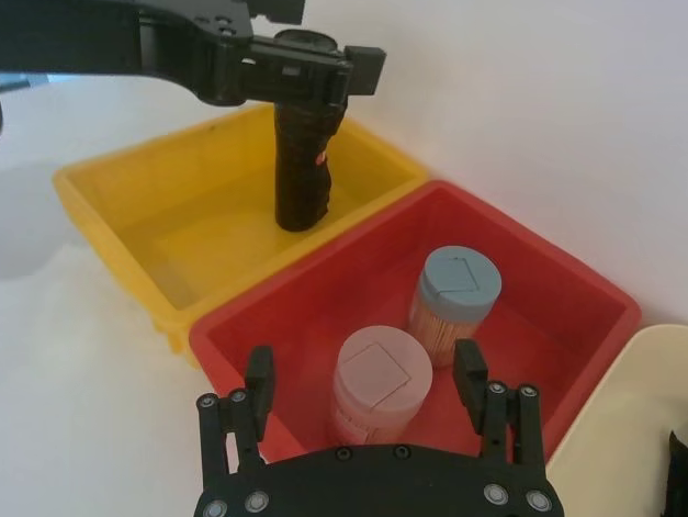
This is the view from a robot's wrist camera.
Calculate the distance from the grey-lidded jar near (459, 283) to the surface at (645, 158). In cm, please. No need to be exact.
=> 15 centimeters
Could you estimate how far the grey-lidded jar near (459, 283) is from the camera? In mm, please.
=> 292 millimeters
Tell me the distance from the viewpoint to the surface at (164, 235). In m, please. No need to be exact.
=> 0.41 meters
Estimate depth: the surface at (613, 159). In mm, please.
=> 296 millimeters
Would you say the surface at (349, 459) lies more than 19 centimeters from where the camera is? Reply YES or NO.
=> NO
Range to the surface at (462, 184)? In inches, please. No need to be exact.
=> 16 inches
